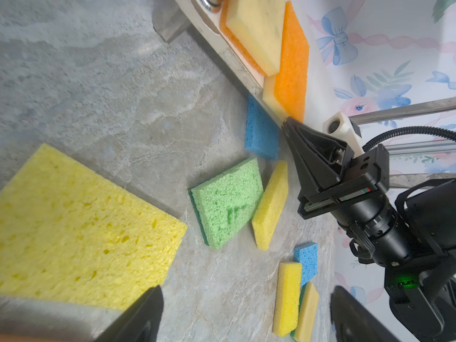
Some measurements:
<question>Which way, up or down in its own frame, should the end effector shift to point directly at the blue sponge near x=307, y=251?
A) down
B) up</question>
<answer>A)</answer>
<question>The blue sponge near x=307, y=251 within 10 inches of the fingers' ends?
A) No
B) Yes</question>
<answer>A)</answer>
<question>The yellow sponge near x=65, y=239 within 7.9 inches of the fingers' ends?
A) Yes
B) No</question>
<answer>A)</answer>
